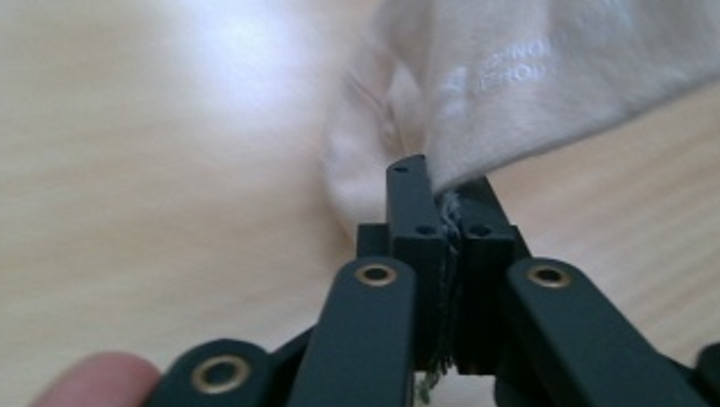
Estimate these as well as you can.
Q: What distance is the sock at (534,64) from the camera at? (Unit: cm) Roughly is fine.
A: 9 centimetres
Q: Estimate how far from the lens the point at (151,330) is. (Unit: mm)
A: 129 millimetres
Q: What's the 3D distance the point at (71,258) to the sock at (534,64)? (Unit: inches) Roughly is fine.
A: 5 inches
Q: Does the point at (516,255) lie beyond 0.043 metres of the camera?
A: yes
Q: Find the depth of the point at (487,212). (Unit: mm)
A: 87 millimetres
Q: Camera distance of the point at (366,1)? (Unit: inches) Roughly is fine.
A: 10 inches
